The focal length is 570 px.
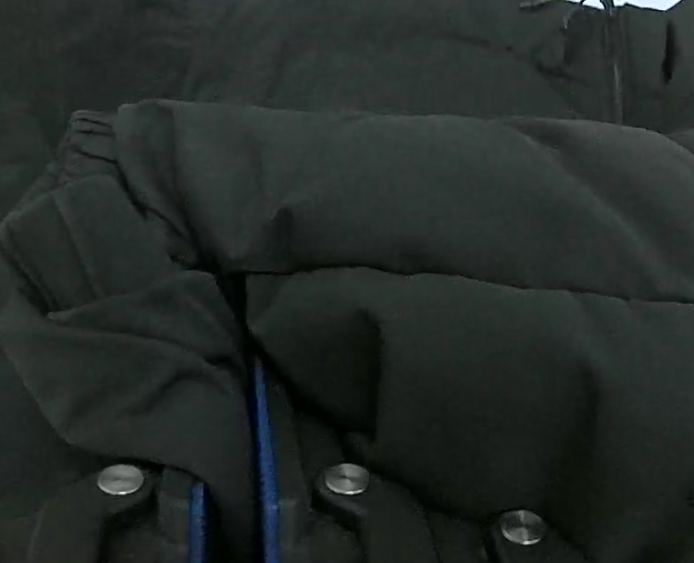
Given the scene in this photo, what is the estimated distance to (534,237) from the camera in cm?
11.0

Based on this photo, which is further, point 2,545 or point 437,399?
point 437,399

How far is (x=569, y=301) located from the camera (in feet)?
0.331

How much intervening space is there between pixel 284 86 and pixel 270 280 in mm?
195

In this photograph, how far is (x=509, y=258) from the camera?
0.357ft

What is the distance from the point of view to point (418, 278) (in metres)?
0.109

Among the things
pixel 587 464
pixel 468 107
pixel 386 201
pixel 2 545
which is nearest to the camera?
pixel 2 545

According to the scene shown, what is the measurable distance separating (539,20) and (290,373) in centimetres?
30.8

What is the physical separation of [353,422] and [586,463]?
4.4cm

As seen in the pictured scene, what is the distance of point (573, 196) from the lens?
11.2 centimetres

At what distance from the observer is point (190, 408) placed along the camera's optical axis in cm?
9.6

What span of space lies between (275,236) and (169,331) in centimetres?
2.8

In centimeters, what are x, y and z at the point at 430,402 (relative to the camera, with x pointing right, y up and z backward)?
(1.5, -2.1, -9.8)

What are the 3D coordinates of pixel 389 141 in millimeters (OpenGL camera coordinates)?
(10, 31, -126)

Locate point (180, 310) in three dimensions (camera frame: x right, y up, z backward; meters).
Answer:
(-0.031, -0.006, -0.105)

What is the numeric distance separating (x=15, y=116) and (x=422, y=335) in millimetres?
254

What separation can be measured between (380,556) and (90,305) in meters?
0.069

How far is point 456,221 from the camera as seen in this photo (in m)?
0.113

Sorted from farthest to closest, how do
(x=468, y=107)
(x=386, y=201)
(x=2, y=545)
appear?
(x=468, y=107), (x=386, y=201), (x=2, y=545)

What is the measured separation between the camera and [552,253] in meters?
0.108

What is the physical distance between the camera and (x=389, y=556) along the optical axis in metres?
0.067

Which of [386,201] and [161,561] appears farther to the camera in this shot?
[386,201]
